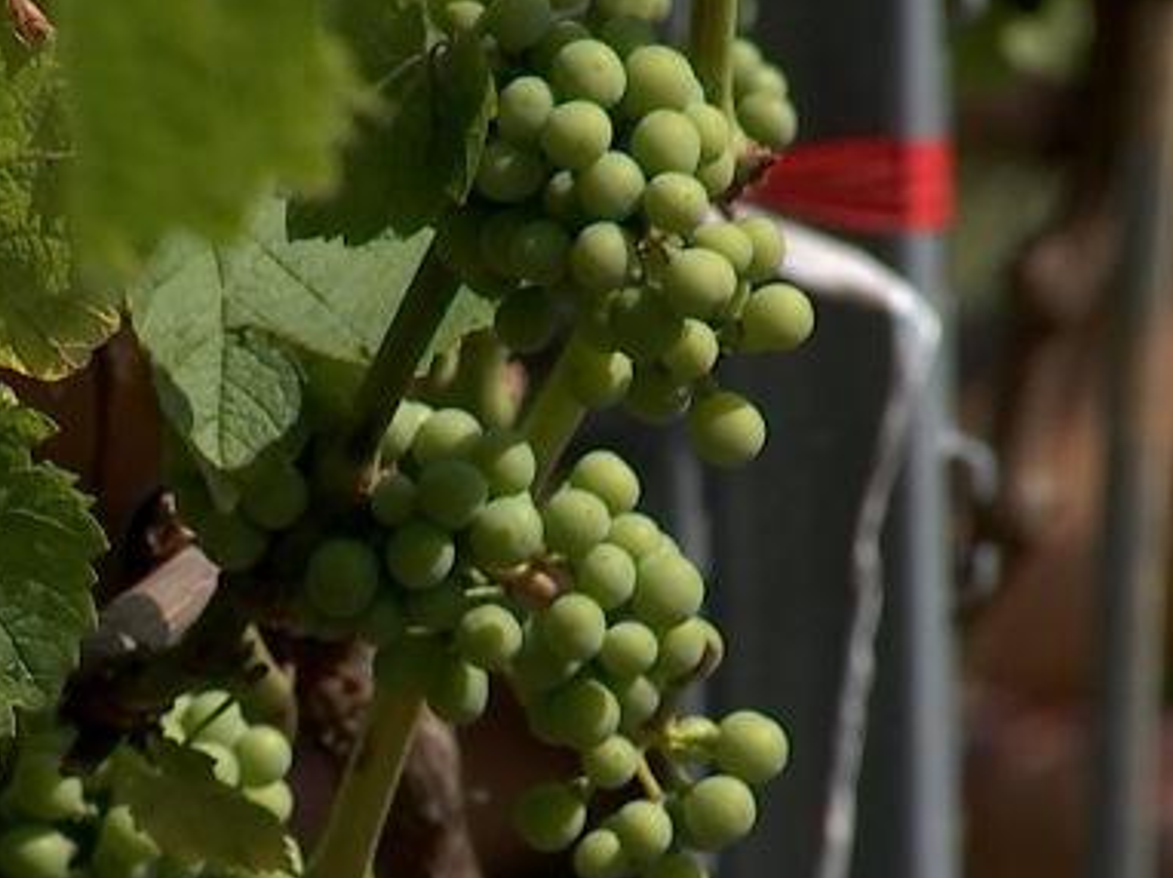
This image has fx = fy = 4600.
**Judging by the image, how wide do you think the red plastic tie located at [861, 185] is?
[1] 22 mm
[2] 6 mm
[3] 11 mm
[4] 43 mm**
1

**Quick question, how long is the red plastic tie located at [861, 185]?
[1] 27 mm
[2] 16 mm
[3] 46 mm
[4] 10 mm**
3

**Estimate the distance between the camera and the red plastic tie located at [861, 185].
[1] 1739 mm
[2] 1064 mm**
2

